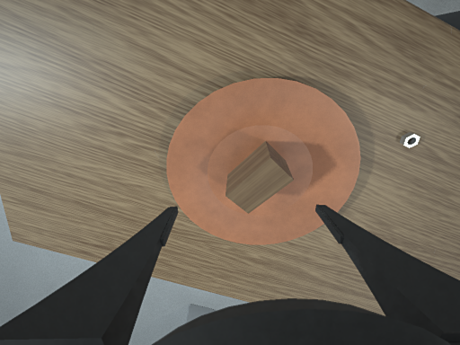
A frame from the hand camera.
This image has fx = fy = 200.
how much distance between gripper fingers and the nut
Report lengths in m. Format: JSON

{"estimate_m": 0.278}

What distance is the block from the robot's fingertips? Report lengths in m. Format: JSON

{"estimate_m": 0.130}

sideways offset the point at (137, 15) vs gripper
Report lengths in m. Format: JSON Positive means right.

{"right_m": -0.105}

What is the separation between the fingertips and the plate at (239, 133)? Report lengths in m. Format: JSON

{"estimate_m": 0.170}

